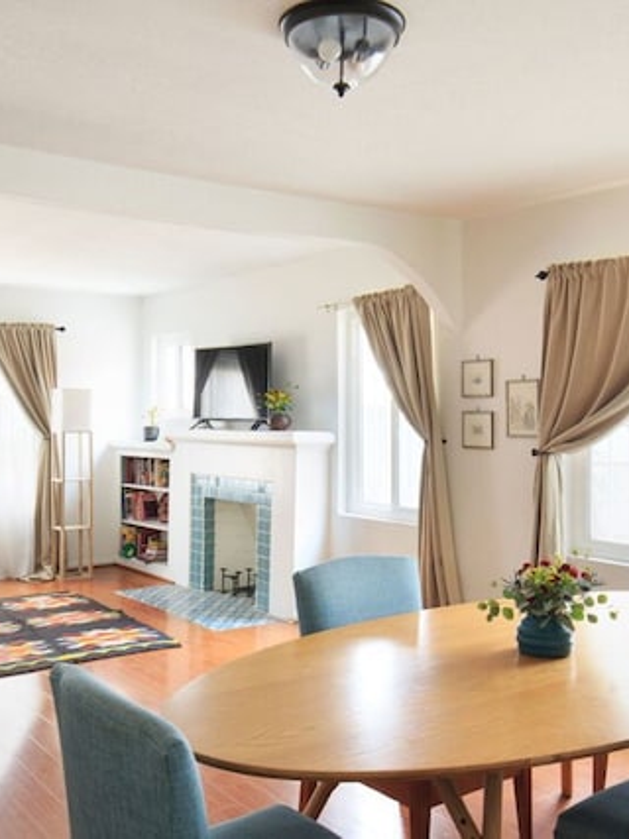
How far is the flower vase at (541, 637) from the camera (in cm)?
226.6
